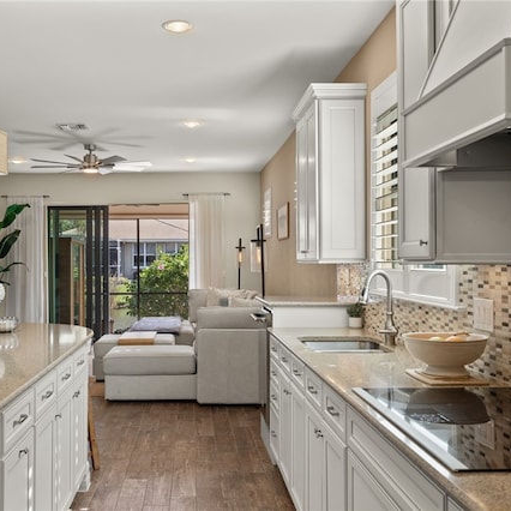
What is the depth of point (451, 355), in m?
2.020
